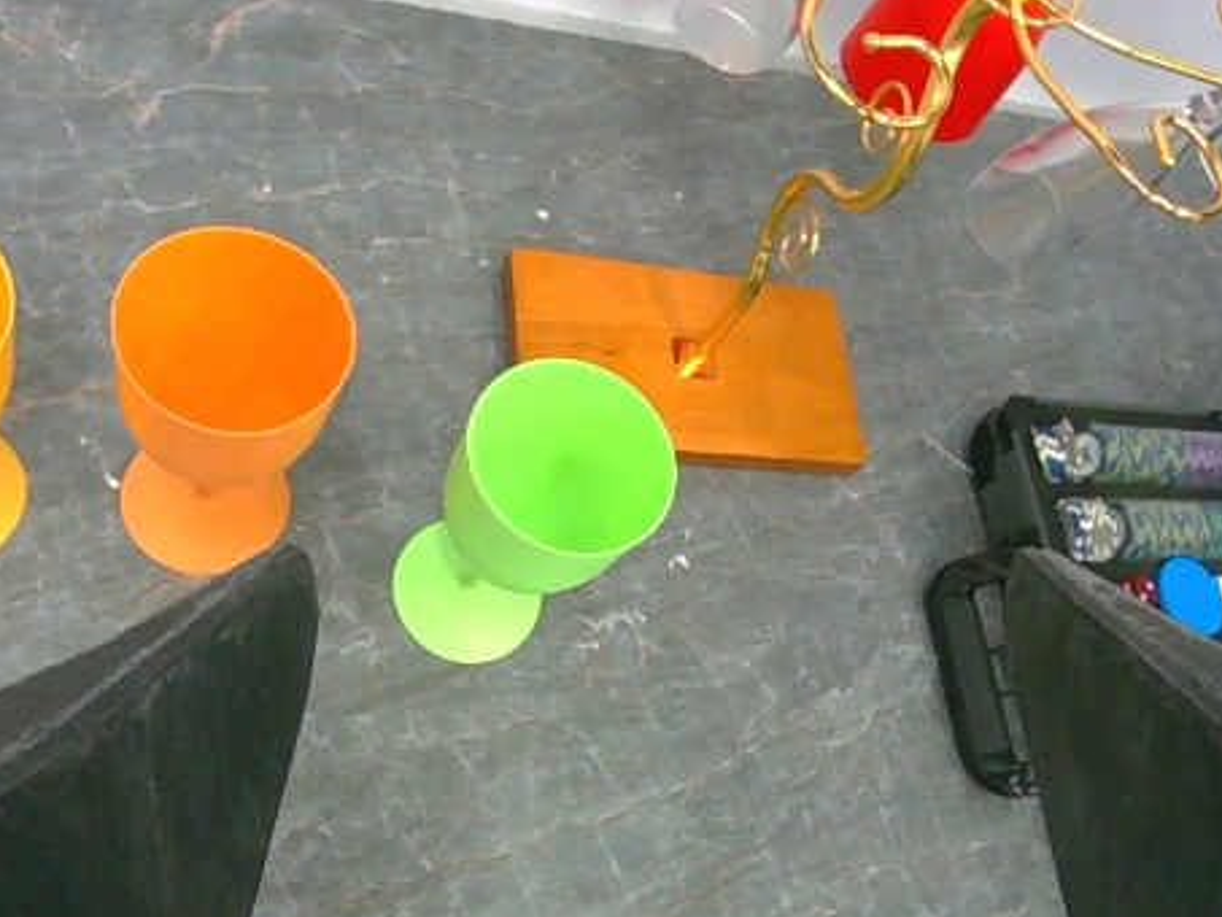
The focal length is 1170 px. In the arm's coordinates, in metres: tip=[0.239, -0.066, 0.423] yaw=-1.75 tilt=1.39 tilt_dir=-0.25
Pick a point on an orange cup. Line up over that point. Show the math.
Orange cup: pixel (230, 322)
Where the gripper would land: (290, 915)
Error right in the picture ≈ -0.066 m
Error up in the picture ≈ 0.202 m
Picture right, in the arm's axes = (cos(yaw), sin(yaw)) = (cos(-1.75), sin(-1.75)) = (-0.178, -0.984)
Picture up, in the arm's axes = (-sin(yaw), cos(yaw)) = (0.984, -0.178)
Move = error right * picture right + error up * picture up = -0.066 * (-0.178, -0.984) + 0.202 * (0.984, -0.178) = (0.211, 0.029) m
New position = tip + move = (0.239, -0.066) + (0.211, 0.029) = (0.450, -0.037) m
Length of the move = sqrt(0.211^2 + 0.029^2) = 0.213 m
Lined up already (within 0.02 m)? 0.213 >= 0.02, so no
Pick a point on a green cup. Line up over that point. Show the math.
Green cup: pixel (565, 467)
Where the gripper would land: (290, 915)
Error right in the picture ≈ 0.075 m
Error up in the picture ≈ 0.168 m
Picture right, in the arm's axes = (cos(yaw), sin(yaw)) = (cos(-1.75), sin(-1.75)) = (-0.178, -0.984)
Picture up, in the arm's axes = (-sin(yaw), cos(yaw)) = (0.984, -0.178)
Move = error right * picture right + error up * picture up = 0.075 * (-0.178, -0.984) + 0.168 * (0.984, -0.178) = (0.152, -0.104) m
New position = tip + move = (0.239, -0.066) + (0.152, -0.104) = (0.391, -0.170) m
Length of the move = sqrt(0.152^2 + (-0.104)^2) = 0.184 m
Lined up already (within 0.02 m)? 0.184 >= 0.02, so no
